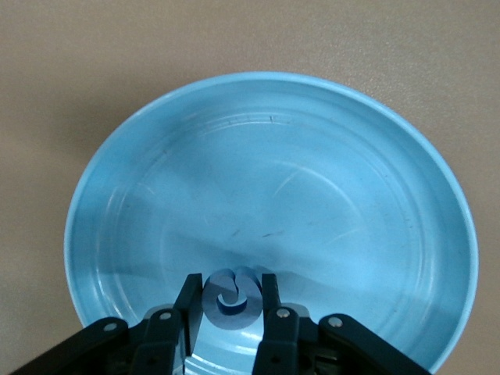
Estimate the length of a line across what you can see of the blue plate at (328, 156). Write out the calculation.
Real size ≈ 18.0 cm
Edges: (77, 185), (476, 238)
Size in pixels = sqrt((476 - 77)^2 + (238 - 185)^2) = 403 px
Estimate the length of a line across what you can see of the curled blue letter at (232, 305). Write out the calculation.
Real size ≈ 2.9 cm
Edges: (228, 269), (235, 328)
Size in pixels = sqrt((235 - 228)^2 + (328 - 269)^2) = 59 px
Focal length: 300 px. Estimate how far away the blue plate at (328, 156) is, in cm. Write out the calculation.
Depth = focal length * real size / size in pixels = 300 * 18.0 / 403 = 13.4 cm
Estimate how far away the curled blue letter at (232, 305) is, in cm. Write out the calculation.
Depth = focal length * real size / size in pixels = 300 * 2.9 / 59 = 14.7 cm
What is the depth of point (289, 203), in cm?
15.4
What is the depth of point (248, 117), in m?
0.140
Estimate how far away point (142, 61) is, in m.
0.148
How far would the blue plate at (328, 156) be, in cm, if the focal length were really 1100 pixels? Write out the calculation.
Depth = focal length * real size / size in pixels = 1100 * 18.0 / 403 = 49.1 cm
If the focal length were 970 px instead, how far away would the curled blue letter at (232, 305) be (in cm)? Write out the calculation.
Depth = focal length * real size / size in pixels = 970 * 2.9 / 59 = 47.7 cm
